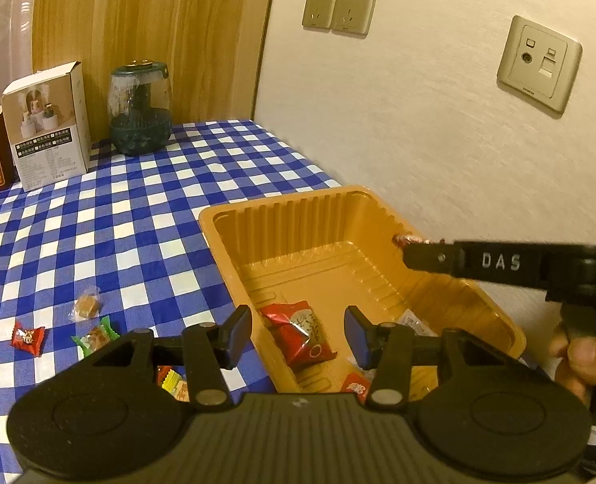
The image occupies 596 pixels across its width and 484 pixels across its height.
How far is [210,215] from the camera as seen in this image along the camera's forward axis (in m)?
0.278

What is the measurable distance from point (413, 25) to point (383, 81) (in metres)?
0.099

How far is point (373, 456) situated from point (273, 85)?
2.237ft

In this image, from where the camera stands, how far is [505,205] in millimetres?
280

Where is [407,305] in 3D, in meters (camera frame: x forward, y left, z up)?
(0.315, -0.123, -0.072)

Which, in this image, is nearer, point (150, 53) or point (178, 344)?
point (178, 344)

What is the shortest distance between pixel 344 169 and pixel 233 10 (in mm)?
432

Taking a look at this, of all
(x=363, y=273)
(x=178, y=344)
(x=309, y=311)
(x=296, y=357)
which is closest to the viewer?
(x=178, y=344)

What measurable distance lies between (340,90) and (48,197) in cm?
51.3

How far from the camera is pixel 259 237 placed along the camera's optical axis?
320mm

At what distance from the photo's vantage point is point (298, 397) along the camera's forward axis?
0.061 m

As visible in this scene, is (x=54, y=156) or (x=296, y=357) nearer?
(x=296, y=357)

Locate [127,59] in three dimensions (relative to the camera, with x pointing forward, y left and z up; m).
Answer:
(0.438, 0.339, 0.360)

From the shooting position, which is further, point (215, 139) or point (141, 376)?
point (215, 139)

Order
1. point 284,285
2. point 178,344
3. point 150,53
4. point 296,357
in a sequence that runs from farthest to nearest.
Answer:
point 150,53 > point 284,285 > point 296,357 > point 178,344

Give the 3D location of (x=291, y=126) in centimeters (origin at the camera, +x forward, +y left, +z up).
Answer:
(58.6, 1.3, 23.8)

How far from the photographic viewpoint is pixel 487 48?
9.17 inches

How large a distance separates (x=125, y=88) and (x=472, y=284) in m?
0.564

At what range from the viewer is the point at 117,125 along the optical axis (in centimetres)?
42.9

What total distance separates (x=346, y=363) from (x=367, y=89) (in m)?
0.375

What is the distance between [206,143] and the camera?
1.816ft

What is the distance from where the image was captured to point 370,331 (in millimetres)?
100

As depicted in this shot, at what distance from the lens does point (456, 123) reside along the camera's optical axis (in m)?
0.304
